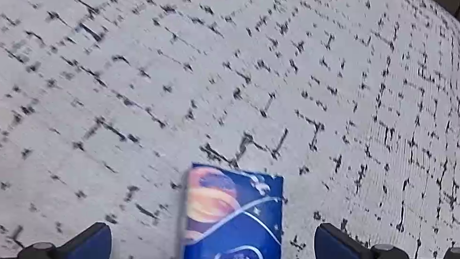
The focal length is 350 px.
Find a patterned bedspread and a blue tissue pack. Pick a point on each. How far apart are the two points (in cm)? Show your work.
Patterned bedspread: pixel (171, 19), depth ~ 24.5 cm
Blue tissue pack: pixel (232, 237), depth ~ 16.3 cm
Difference across the image ~ 14.2 cm
Depth difference = 24.5 - 16.3 = 8.2 cm
Straight-line distance = sqrt(difference across the image**2 + depth difference**2) = sqrt(14.2**2 + 8.2**2) = 16.4 cm
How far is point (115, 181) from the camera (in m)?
0.18
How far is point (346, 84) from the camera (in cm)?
26.5
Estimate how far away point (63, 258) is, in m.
0.10
